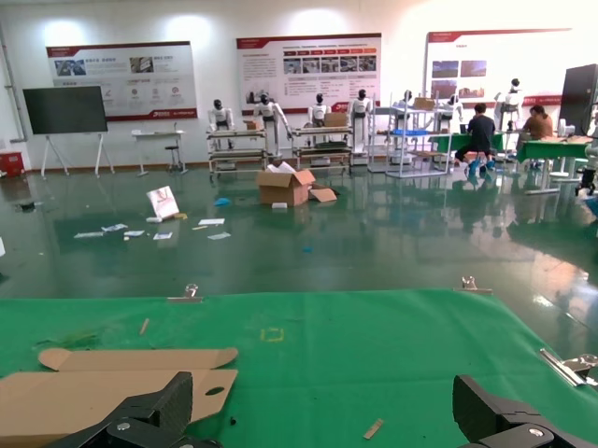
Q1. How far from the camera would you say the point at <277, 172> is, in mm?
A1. The depth is 4333 mm.

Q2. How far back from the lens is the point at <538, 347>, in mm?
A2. 569 mm from the camera.

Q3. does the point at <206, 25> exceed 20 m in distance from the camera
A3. nope

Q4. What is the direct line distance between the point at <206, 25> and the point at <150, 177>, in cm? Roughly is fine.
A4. The distance is about 302 cm.

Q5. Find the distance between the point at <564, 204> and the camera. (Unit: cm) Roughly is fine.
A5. The camera is 461 cm from the point at <564, 204>.

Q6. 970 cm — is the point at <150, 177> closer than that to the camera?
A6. yep

